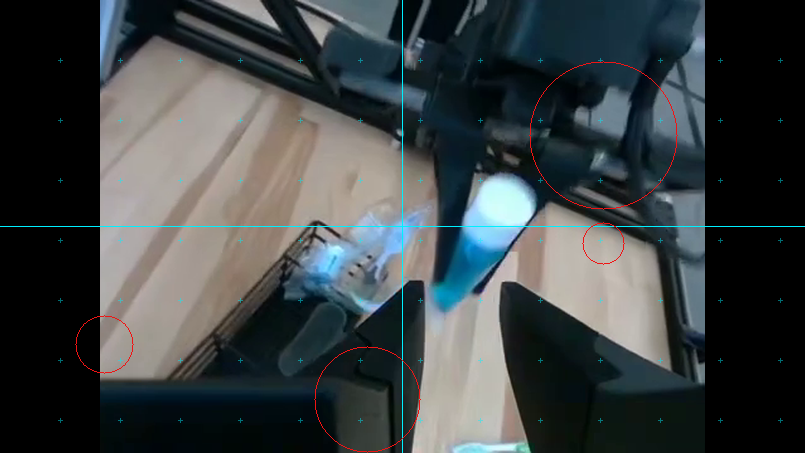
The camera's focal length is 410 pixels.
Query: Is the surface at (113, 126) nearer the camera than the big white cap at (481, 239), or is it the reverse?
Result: Pretty sure it's the big white cap at (481, 239).
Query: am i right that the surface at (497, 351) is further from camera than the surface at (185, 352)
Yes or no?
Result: yes
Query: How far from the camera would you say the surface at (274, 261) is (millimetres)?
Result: Its depth is about 406 millimeters.
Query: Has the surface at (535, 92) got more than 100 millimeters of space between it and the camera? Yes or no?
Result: yes
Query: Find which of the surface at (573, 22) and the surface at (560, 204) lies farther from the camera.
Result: The surface at (560, 204) is farther.
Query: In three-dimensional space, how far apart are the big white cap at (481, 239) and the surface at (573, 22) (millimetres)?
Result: ~84 millimeters
